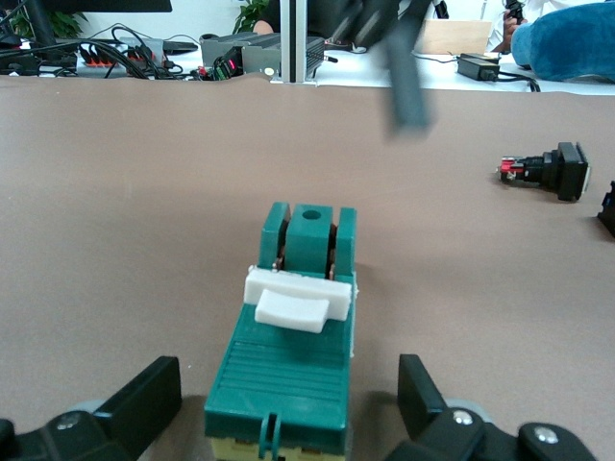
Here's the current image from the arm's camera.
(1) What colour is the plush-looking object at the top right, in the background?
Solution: Blue
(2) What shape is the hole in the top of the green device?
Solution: Round
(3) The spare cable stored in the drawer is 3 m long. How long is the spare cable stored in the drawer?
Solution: The spare cable is 3 m long.
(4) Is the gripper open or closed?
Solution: The gripper is open.
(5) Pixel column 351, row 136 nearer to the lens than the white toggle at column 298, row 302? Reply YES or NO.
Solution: NO
